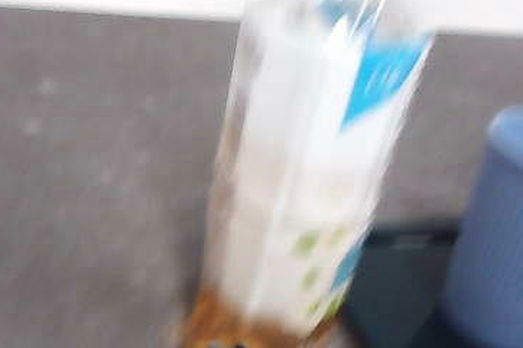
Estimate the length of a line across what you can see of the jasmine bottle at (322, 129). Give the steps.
True size ≈ 6.1 cm
Edge pixels: (227, 98), (392, 153)
Size in pixels = sqrt((392 - 227)^2 + (153 - 98)^2) = 174 px
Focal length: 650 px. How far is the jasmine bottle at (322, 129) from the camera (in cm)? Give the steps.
Distance from the camera = focal length * true size / size in pixels = 650 * 6.1 / 174 = 22.8 cm
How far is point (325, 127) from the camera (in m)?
0.214
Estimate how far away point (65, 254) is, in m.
0.363
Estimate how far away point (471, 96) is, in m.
0.656
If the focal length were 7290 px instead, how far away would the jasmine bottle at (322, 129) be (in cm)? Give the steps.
Distance from the camera = focal length * true size / size in pixels = 7290 * 6.1 / 174 = 255.6 cm
